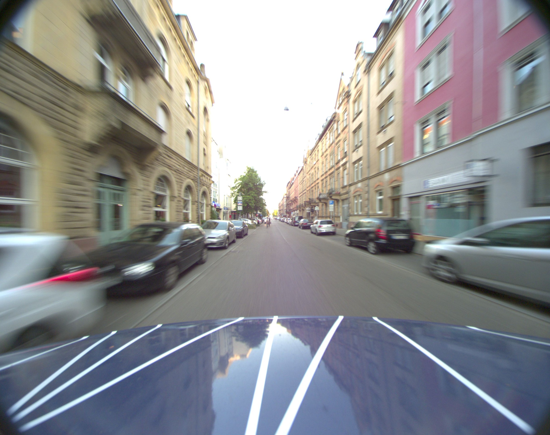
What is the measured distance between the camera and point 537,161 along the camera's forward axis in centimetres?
676

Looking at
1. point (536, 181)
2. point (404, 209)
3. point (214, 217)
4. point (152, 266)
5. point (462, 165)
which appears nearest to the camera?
point (152, 266)

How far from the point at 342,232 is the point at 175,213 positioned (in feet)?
49.4

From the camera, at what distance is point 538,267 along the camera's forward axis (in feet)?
9.54

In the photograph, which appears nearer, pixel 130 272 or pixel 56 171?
pixel 130 272

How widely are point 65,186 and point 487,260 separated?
10394mm

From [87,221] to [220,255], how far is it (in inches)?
186

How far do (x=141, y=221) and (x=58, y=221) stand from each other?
3516mm

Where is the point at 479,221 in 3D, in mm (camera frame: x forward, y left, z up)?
(8881, -9371, -84)

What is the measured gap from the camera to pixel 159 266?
388cm

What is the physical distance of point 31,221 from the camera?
5.01m

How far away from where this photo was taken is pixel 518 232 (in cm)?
332

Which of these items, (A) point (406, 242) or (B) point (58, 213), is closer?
(B) point (58, 213)

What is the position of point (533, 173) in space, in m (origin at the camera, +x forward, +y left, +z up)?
(6.76, -9.02, 1.63)

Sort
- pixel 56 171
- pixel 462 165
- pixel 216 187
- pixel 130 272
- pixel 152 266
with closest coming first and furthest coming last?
pixel 130 272 < pixel 152 266 < pixel 56 171 < pixel 462 165 < pixel 216 187

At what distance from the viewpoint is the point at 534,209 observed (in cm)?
665

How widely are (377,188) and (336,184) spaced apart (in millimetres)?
10387

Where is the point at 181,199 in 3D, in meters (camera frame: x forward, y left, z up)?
(12.74, 6.25, 1.36)

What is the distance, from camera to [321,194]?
101ft

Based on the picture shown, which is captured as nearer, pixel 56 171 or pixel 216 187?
pixel 56 171

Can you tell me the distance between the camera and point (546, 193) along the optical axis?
6.72 metres

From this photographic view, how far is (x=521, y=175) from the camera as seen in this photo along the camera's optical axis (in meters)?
6.79

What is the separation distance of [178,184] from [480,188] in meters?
15.6
